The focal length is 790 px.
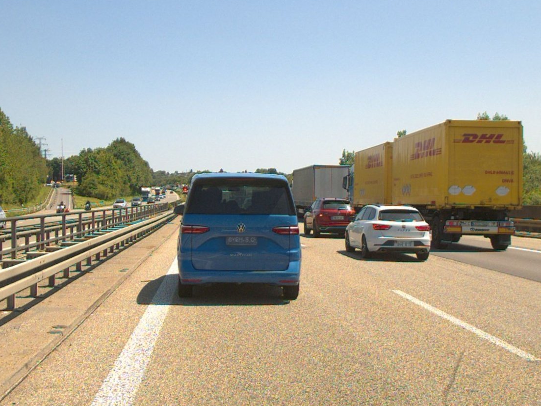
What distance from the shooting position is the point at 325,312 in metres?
10.9

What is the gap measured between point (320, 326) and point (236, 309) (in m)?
1.71

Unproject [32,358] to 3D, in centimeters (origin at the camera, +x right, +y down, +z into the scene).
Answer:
(-211, 131, 693)

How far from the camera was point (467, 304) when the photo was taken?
39.4ft

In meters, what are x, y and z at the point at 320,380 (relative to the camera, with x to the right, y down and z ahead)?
(0.42, 1.43, 6.75)

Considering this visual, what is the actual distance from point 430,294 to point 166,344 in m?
6.26

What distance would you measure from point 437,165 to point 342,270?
10.8 metres

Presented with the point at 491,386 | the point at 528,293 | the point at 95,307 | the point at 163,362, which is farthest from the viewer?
the point at 528,293

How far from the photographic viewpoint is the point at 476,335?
9170 millimetres

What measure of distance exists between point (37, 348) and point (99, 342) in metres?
0.96

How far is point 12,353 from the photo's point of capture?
713 centimetres

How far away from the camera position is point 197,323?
957cm

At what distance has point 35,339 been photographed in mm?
7855

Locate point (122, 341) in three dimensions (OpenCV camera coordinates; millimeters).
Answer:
(-1563, 1395, 8323)

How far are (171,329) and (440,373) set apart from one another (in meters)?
3.28

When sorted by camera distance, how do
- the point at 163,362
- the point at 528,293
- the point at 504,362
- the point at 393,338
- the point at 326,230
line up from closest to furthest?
the point at 163,362 < the point at 504,362 < the point at 393,338 < the point at 528,293 < the point at 326,230

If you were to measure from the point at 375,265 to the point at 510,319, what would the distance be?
26.8 ft

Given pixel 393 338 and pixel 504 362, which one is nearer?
pixel 504 362

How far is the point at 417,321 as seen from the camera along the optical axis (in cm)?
1014

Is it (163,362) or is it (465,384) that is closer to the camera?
(465,384)

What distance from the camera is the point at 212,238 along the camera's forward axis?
11.4m

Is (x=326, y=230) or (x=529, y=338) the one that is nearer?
(x=529, y=338)

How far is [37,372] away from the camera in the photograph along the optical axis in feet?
22.0
